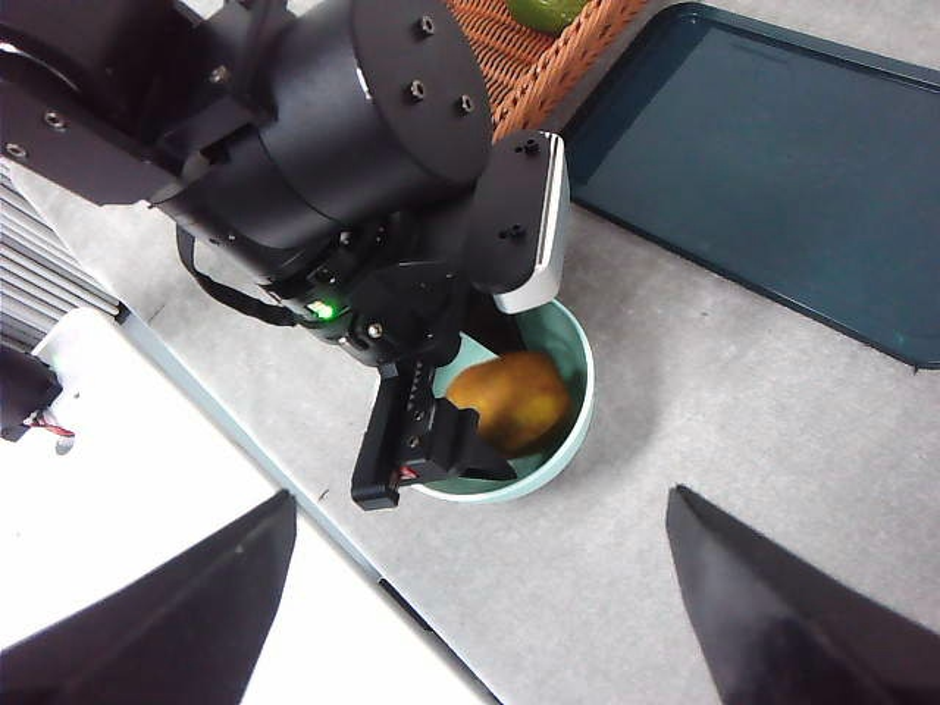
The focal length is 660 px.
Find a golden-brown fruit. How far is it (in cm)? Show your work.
Pixel: (517, 392)
Endpoints: (485, 363), (551, 438)
Size in the image = sqrt((551 - 485)^2 + (438 - 363)^2) = 100 px
Real size: about 5.1 cm
Depth = focal length * real size / size in the image = 660 * 5.1 / 100 = 33.7 cm
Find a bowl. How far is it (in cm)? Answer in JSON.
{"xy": [550, 329], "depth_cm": 34.8}
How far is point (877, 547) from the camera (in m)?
0.300
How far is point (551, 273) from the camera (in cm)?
21.3
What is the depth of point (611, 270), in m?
0.398
